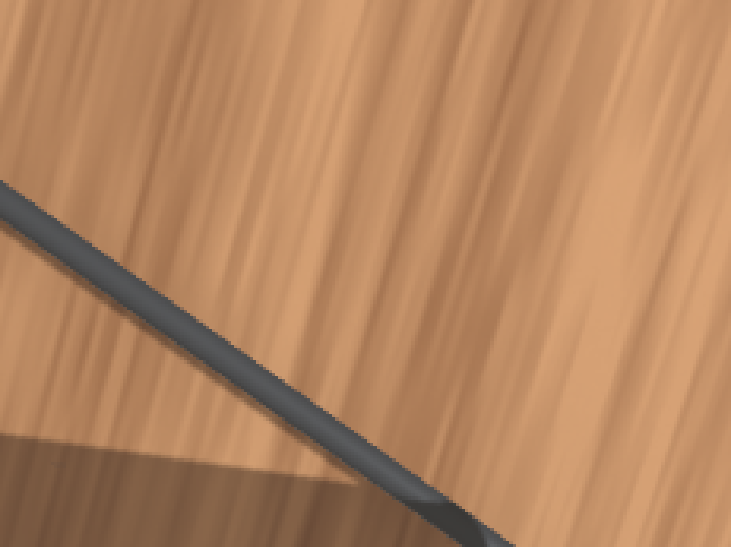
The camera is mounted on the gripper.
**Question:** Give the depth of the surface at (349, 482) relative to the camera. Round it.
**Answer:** 16 centimeters

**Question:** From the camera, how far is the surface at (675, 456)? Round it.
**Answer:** 15 centimeters

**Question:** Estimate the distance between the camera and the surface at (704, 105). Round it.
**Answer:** 15 centimeters

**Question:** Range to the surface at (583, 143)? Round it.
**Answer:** 15 centimeters

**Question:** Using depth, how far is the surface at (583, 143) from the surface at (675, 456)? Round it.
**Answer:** 4 centimeters

